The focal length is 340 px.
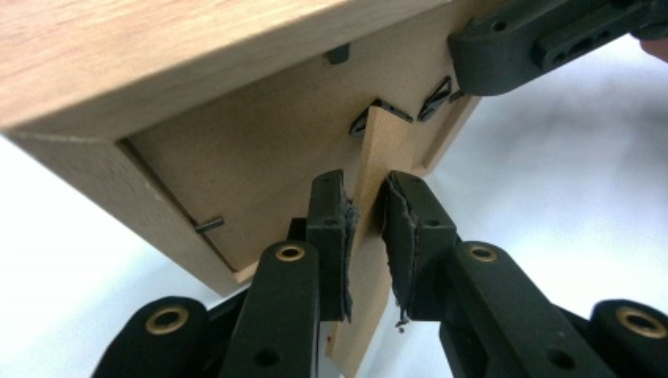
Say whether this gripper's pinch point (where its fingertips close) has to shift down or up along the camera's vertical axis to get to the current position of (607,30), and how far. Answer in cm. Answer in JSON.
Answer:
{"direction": "up", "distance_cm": 4.7}

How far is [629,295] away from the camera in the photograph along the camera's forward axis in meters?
0.143

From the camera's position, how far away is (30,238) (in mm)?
165

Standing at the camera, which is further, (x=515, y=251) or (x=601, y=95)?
(x=601, y=95)

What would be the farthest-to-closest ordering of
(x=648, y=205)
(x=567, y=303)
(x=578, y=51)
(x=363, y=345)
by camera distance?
(x=648, y=205), (x=567, y=303), (x=363, y=345), (x=578, y=51)

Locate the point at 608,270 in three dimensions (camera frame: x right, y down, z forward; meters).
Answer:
(0.121, 0.036, 0.149)

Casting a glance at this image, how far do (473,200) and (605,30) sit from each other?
9.7 centimetres

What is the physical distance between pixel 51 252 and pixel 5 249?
0.023 m

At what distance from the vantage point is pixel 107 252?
0.160 metres

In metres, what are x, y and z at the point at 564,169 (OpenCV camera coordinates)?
(0.122, -0.011, 0.180)

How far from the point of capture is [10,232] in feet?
0.547

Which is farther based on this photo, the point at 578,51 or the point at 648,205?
the point at 648,205

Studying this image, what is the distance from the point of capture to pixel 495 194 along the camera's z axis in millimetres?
172

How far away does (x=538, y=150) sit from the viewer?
188 mm

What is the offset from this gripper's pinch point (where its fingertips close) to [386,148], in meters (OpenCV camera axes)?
(0.004, -0.018, -0.022)

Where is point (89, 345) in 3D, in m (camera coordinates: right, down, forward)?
(-0.099, 0.063, 0.137)

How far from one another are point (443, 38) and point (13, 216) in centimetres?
21.5

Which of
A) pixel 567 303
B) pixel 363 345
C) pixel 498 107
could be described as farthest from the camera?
pixel 498 107

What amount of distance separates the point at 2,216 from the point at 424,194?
0.212m

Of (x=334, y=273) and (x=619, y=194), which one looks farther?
(x=619, y=194)

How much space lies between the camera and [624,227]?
160 mm

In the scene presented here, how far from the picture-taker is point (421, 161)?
0.565ft

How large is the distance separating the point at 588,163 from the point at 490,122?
0.054 m

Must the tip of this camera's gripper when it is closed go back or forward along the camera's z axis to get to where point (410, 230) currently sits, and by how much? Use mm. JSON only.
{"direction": "back", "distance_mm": 48}

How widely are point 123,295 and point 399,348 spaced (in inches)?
4.70

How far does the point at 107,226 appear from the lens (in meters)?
0.168

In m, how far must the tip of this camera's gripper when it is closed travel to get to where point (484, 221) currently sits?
0.081
